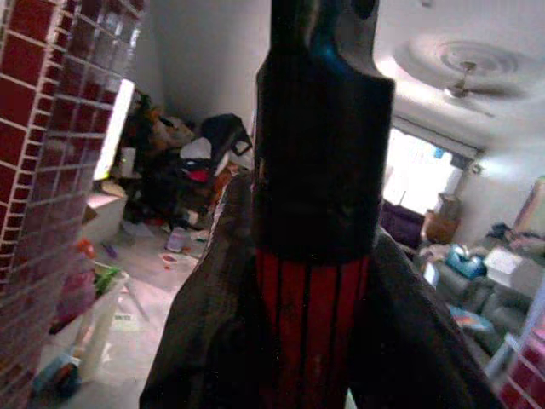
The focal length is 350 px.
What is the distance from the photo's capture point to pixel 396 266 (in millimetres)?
63

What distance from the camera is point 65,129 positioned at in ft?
1.62

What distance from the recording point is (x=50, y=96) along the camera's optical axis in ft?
1.45

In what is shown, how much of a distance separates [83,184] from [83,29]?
0.26m

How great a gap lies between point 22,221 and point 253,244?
53.4cm

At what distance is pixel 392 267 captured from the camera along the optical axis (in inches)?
2.46

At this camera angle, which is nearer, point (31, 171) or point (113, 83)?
point (31, 171)

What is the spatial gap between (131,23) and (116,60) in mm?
65

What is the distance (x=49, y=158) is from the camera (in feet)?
1.58

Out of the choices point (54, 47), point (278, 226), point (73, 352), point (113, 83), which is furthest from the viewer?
point (73, 352)

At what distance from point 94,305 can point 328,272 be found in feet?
3.56

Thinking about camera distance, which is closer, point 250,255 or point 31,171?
point 250,255

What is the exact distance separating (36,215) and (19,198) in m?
0.04

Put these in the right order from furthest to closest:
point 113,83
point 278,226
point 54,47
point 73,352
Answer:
point 73,352 > point 113,83 > point 54,47 > point 278,226

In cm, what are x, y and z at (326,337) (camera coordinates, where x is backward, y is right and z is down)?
(-6.0, 0.9, 2.4)

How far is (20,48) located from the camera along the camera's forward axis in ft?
1.36

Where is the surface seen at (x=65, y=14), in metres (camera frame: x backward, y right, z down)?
(-0.414, -0.247, -0.220)

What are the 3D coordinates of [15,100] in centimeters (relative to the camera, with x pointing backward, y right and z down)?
(-43.0, -31.8, -12.5)

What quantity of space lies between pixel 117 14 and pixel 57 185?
0.27m

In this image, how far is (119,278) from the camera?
3.651 ft

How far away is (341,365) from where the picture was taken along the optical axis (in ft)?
0.21

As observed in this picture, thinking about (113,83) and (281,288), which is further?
(113,83)

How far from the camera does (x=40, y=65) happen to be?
16.57 inches
